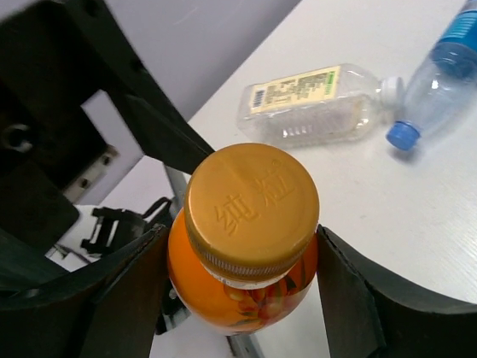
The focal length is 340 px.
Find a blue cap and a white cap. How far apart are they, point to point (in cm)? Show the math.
Blue cap: pixel (403, 136), depth: about 37.3 cm
White cap: pixel (391, 94), depth: about 38.7 cm
Offset across the image: about 5.2 cm
Depth offset = 38.7 - 37.3 = 1.4 cm
Total distance = sqrt(offset across the image^2 + depth offset^2) = sqrt(5.2^2 + 1.4^2) = 5.4 cm
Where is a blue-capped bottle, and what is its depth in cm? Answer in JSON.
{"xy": [442, 85], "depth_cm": 36.8}
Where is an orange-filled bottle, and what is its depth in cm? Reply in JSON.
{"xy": [243, 251], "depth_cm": 8.7}
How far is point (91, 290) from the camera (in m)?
0.079
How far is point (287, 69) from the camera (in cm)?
60.7
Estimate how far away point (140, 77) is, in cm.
17.3
